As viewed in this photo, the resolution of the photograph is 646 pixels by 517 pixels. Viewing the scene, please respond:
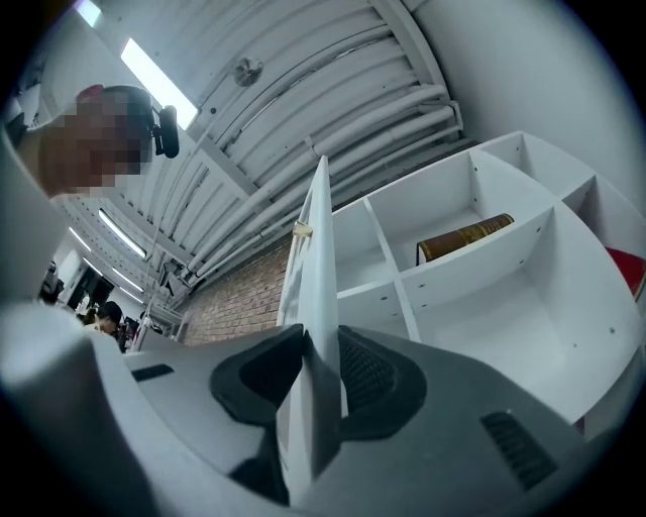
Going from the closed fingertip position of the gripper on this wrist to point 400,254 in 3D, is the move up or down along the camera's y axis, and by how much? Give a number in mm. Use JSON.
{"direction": "up", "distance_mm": 50}

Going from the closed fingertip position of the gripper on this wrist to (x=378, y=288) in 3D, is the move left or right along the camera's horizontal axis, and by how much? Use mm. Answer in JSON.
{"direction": "right", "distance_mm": 108}

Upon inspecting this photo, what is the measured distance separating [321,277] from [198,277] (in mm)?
2619

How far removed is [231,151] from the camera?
1.16 metres

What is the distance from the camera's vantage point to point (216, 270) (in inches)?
85.31

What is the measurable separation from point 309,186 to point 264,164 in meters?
0.62

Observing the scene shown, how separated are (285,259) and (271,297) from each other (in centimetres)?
31.9

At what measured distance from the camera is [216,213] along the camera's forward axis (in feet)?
5.39

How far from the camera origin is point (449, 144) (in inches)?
32.45

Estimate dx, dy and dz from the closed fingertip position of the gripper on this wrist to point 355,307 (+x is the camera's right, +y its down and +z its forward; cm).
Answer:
(8.0, 6.6, 22.0)

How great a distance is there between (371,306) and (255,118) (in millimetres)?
1573

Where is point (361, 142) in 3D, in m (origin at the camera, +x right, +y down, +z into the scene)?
(0.285, -0.819, 0.961)

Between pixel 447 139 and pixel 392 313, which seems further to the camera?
pixel 447 139

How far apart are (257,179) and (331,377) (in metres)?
1.67

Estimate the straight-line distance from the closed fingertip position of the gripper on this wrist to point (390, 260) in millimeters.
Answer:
228

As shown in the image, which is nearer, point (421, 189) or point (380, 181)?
point (421, 189)

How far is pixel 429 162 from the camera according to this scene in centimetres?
87.3

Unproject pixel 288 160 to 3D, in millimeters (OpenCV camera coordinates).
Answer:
(-319, -861, 1251)

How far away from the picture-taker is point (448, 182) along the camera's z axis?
398 millimetres

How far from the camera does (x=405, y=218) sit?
516 mm

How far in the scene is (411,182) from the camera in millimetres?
422

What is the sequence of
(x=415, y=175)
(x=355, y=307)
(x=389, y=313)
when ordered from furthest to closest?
(x=415, y=175) > (x=389, y=313) > (x=355, y=307)

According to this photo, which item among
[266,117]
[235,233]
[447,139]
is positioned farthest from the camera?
[235,233]

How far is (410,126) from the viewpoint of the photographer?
0.70 metres

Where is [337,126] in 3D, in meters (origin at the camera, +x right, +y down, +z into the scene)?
(0.120, -1.054, 1.045)

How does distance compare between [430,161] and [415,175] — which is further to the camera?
[430,161]

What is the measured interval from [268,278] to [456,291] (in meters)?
1.12
